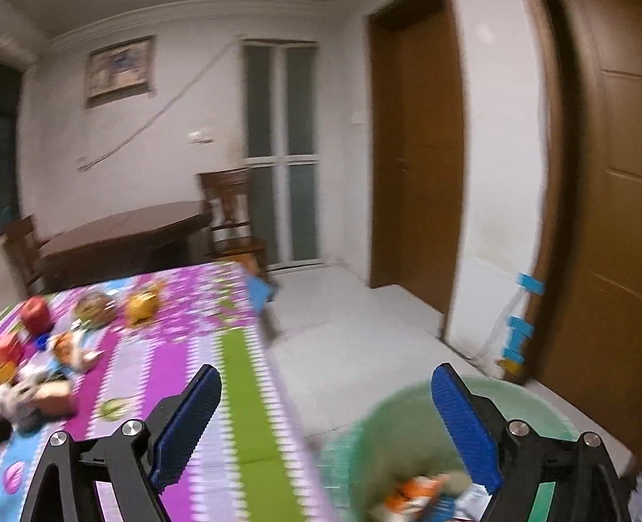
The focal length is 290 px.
The distance from the camera to pixel x=251, y=126 is 2.3 metres.
Between pixel x=181, y=186 and pixel x=299, y=222, the lens is nearest to pixel x=181, y=186.
The distance of pixel x=241, y=173 from pixel x=299, y=222 is about 0.7 metres.
distance from pixel x=181, y=186 to pixel x=177, y=101 is roughly 0.7 metres
Looking through the camera, pixel x=177, y=101 is about 1.9 metres away.
Pixel x=241, y=173 is at a depth of 2.2 metres.
